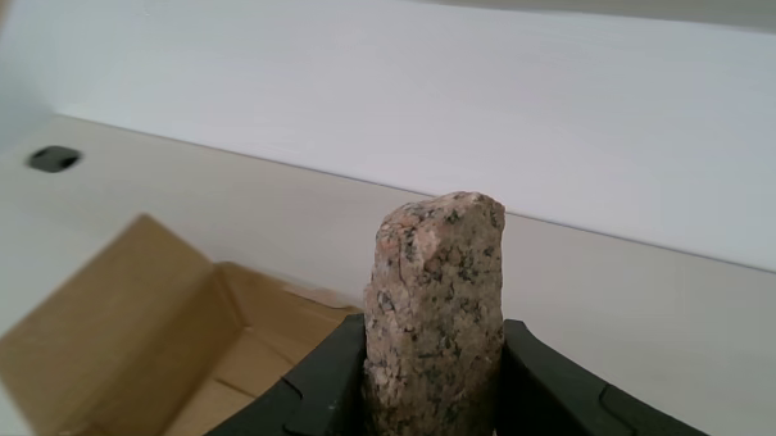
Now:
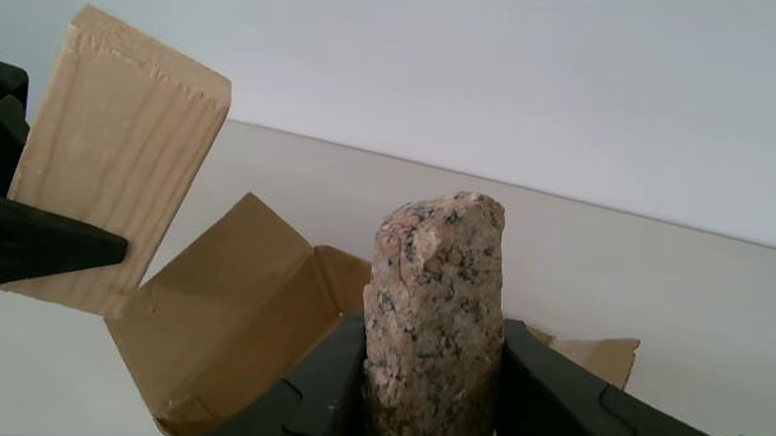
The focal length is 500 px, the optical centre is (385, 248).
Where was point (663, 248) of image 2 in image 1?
[550, 248]
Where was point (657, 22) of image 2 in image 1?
[528, 45]
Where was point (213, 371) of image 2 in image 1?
[111, 396]
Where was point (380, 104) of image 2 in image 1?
[283, 117]
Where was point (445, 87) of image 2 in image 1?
[345, 101]
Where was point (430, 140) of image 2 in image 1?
[334, 151]
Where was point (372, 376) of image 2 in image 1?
on the gripper
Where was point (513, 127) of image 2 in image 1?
[411, 139]
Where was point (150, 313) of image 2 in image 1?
[36, 343]
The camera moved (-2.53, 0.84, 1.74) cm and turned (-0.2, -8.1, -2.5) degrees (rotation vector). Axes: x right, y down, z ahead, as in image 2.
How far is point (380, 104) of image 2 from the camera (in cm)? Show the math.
Match in image 1: (283, 117)
Lens distortion: small
Corrected for the turn = (283, 117) rotated by (0.2, 8.1, 2.5) degrees = (361, 115)
Disparity in x = 361 - 380 = -19 px
Pixels from centre = 361 - 385 = -24 px
Depth = (focal length × move right - pixels from centre × move ahead) / disparity = (500 × (-2.53) - (-24) × 1.74) / (-19) = (-1265 - (-41.76)) / (-19) = -1223.24 / (-19) = 64.4 cm
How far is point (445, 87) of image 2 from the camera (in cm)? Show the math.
Match in image 1: (345, 101)
Lens distortion: small
Corrected for the turn = (345, 101) rotated by (0.2, 8.1, 2.5) degrees = (422, 99)
Disparity in x = 422 - 445 = -23 px
Pixels from centre = 422 - 385 = 37 px
Depth = (focal length × move right - pixels from centre × move ahead) / disparity = (500 × (-2.53) - 37 × 1.74) / (-23) = (-1265 - 64.38) / (-23) = -1329.38 / (-23) = 57.8 cm
